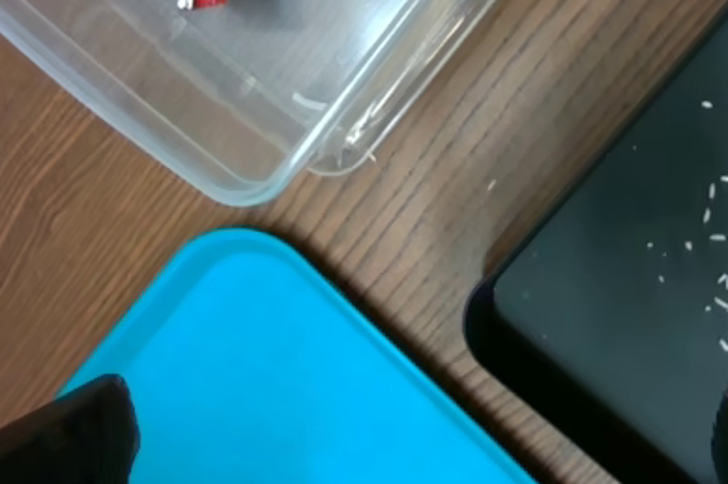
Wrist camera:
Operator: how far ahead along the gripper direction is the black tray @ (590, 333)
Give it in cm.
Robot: ~16.1 cm
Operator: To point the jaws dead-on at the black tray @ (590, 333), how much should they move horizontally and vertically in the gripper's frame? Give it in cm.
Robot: 7.9 cm to the right / 11.0 cm down
